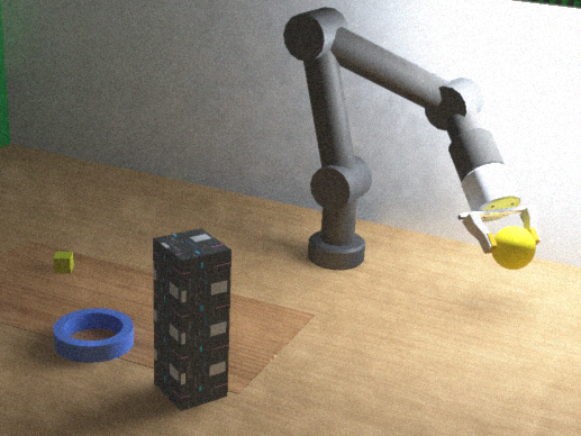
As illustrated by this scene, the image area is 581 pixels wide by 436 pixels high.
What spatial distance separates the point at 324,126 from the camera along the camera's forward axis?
145.9 centimetres

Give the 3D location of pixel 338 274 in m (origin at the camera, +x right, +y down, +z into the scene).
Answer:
(0.076, 0.089, 1.501)

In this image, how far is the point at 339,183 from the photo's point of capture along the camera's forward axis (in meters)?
1.462

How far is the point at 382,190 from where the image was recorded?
167.9 centimetres

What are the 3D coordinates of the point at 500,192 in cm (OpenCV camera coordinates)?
(30.4, -3.7, 138.8)

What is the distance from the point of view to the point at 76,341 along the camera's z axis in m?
1.224

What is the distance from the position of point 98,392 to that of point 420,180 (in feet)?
2.353

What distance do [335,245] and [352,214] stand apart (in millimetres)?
57

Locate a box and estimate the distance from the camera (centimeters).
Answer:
[191,317], 109.1 centimeters

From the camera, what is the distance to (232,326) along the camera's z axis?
1328mm

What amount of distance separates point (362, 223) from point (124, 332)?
58.5cm

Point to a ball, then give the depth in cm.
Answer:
[514,247], 135.7 cm

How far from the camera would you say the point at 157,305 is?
1.131 meters

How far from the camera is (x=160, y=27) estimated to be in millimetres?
1763

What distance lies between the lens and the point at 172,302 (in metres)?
1.096
